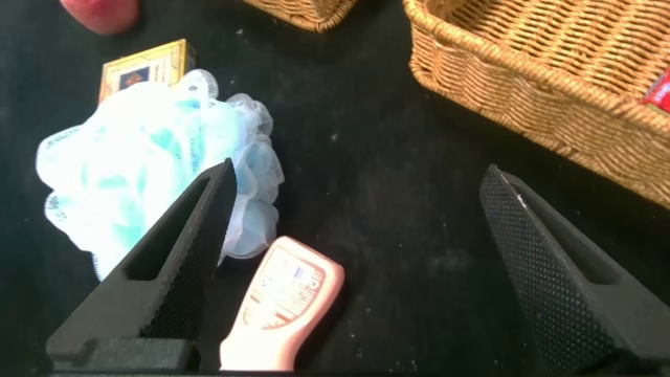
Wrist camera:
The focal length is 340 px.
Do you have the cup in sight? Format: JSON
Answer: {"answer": false}
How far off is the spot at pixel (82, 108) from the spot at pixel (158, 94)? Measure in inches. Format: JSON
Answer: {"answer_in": 8}
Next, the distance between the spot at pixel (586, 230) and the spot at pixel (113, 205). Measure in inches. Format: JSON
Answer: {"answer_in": 11}
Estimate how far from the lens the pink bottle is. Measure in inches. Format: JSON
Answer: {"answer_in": 9}
